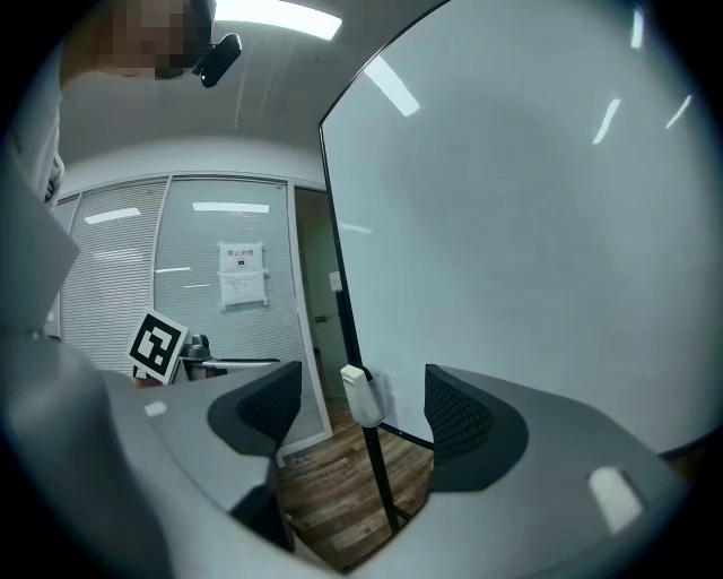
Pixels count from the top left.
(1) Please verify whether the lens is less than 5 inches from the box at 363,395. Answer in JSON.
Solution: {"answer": false}
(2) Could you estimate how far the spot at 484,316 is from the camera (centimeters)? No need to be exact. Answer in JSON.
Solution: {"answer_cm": 18}
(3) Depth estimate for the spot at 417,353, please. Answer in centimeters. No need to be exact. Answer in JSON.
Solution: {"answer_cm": 25}
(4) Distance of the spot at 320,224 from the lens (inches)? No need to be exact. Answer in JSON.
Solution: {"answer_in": 63}
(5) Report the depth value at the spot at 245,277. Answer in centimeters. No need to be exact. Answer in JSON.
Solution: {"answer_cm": 111}
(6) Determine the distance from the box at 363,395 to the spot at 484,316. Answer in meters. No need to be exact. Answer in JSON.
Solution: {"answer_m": 0.23}
